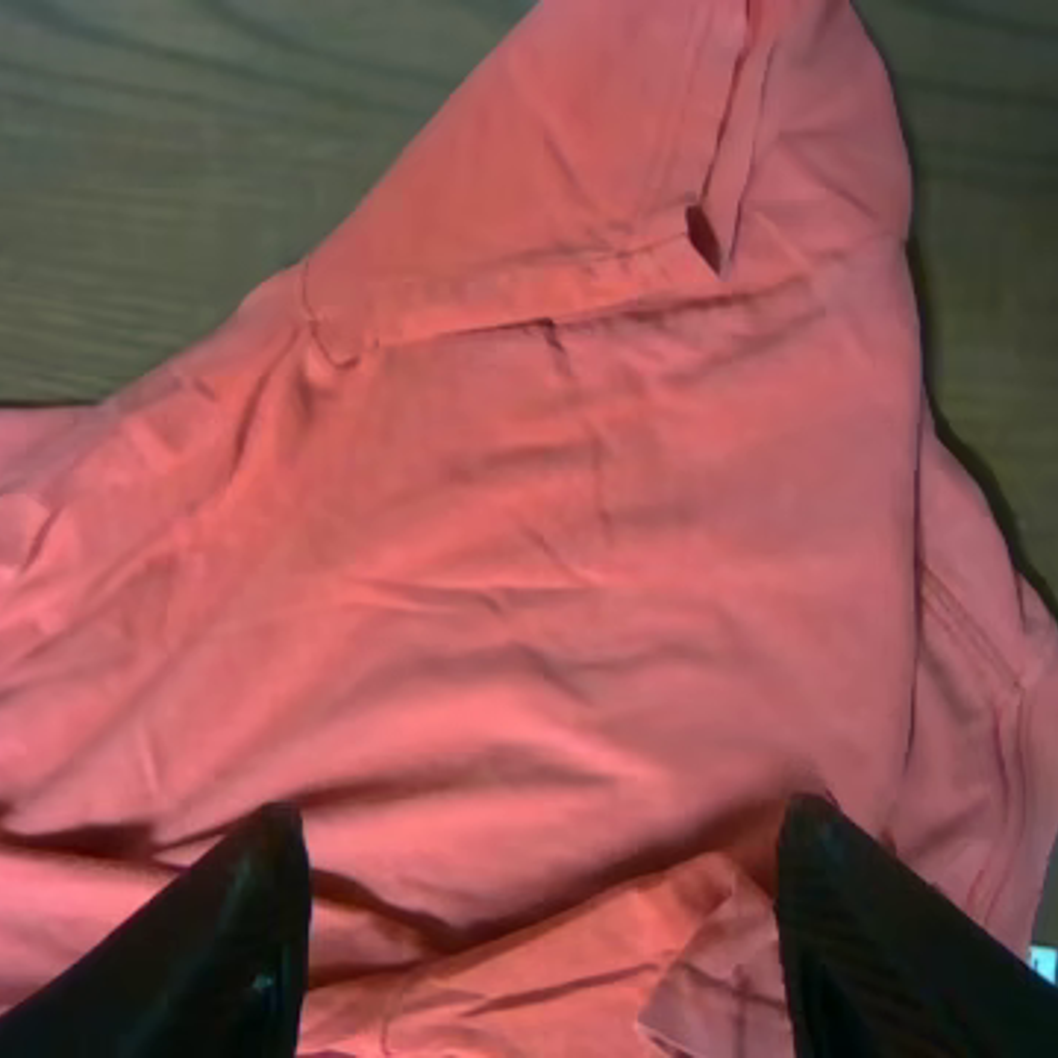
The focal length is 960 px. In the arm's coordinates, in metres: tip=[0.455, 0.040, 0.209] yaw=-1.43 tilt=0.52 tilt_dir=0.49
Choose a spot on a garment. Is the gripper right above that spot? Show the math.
Garment: at (506, 571)
Spot straight below the gripper: (667, 671)
Error right in the picture ≈ -0.052 m
Error up in the picture ≈ 0.031 m
Picture right, in the arm's axes = (cos(yaw), sin(yaw)) = (cos(-1.43), sin(-1.43)) = (0.140, -0.990)
Picture up, in the arm's axes = (-sin(yaw), cos(yaw)) = (0.990, 0.140)
Move = error right × picture right + error up × picture up = -0.052 × (0.140, -0.990) + 0.031 × (0.990, 0.140) = (0.023, 0.056) m
Goal = tip + move = (0.455, 0.040) + (0.023, 0.056) = (0.478, 0.096) m
Length of the move = √(0.023² + 0.056²) = 0.061 m
Lined up (within 0.02 m)? 0.061 ≥ 0.02, so no
